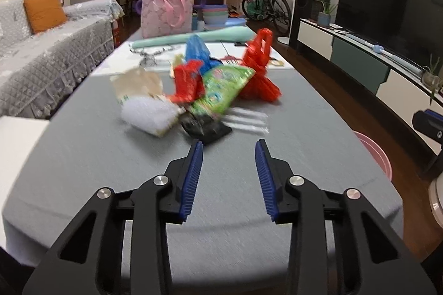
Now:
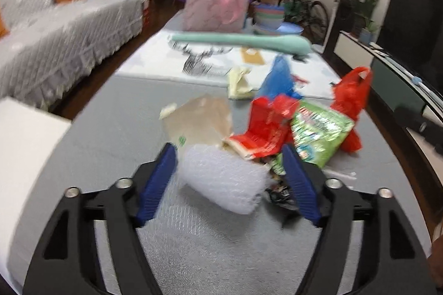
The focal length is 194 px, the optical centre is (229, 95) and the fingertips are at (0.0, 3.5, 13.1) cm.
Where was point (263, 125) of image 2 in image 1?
[183, 84]
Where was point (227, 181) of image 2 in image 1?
[149, 113]
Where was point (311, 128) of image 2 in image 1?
[219, 80]
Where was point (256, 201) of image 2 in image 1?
[167, 124]
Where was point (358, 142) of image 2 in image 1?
[275, 91]
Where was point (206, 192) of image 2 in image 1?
[136, 123]
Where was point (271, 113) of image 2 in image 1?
[185, 72]
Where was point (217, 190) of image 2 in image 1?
[142, 119]
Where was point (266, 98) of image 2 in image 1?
[183, 64]
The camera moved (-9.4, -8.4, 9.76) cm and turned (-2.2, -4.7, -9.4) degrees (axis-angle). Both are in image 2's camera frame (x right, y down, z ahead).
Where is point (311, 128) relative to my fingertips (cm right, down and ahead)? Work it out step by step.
In image 1: (219, 80)
Lens distortion: too large to triangulate
Estimated depth ≈ 24.2 cm
Right of the camera ≈ 10.9 cm
Down from the camera ≈ 4.4 cm
Offset = (right, down, depth) - fingertips = (10.9, 4.4, 24.2) - (0.0, 3.5, 13.1) = (10.9, 0.9, 11.1) cm
Between the fingers? no
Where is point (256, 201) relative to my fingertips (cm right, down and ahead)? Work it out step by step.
In image 1: (167, 124)
Lens distortion: too large to triangulate
Estimated depth ≈ 16.4 cm
Right of the camera ≈ 2.5 cm
Down from the camera ≈ 10.1 cm
Offset = (right, down, depth) - fingertips = (2.5, 10.1, 16.4) - (0.0, 3.5, 13.1) = (2.5, 6.6, 3.3) cm
Between the fingers? no
